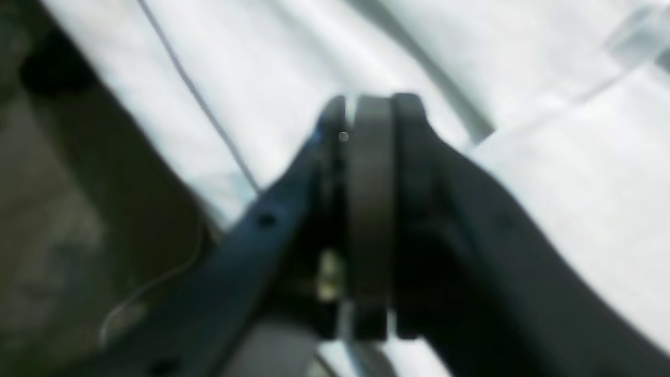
Input: Which is the closer of the two, the surface at column 664, row 199 or the surface at column 245, row 265? Answer in a sentence.
Output: Of the surface at column 664, row 199 and the surface at column 245, row 265, the one in front from the camera's view is the surface at column 245, row 265.
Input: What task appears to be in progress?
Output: The gripper appears to be handling or manipulating a piece of white cloth.
Input: Which sits closer to the camera, the surface at column 549, row 275 or the surface at column 337, row 44, in this frame? Answer in a sentence.
Output: Measured from the camera, the closer of the surface at column 549, row 275 and the surface at column 337, row 44 is the surface at column 549, row 275.
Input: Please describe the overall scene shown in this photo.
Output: A dark gripper extends into the centre of a blurry view, with white cloth showing creases or seams on both sides of it. The area at the left is dark, and a thin, pale, curved line resembling a cable is visible there.
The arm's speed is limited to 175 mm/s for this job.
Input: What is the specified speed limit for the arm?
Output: 175 mm/s
Input: how far away is the surface at column 337, row 44 from the spot at column 658, row 136
Answer in a sentence.
Output: The Euclidean distance from the spot at column 658, row 136 to the surface at column 337, row 44 measures 122 mm.
Input: Tell me the distance from the viewpoint to the spot at column 658, row 136. Answer in a sentence.
Output: The picture puts the spot at column 658, row 136 at a depth of 183 mm.
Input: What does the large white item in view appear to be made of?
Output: Fabric or cloth
